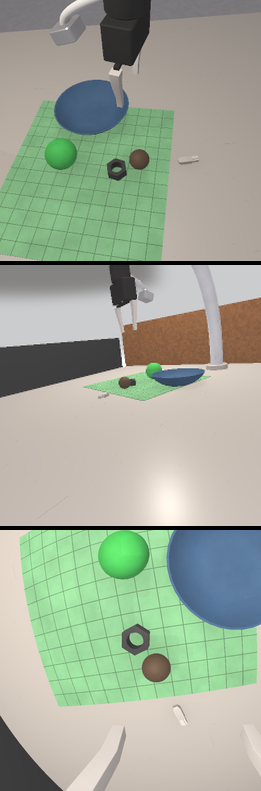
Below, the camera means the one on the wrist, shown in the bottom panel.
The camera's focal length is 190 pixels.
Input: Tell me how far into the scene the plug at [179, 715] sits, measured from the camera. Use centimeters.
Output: 31.1
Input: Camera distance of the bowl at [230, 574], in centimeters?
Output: 22.6
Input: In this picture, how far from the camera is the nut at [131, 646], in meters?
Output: 0.283
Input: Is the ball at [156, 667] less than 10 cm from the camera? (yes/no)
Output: no
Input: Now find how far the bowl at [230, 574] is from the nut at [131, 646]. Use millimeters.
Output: 180
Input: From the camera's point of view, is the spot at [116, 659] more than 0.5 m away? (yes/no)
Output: no
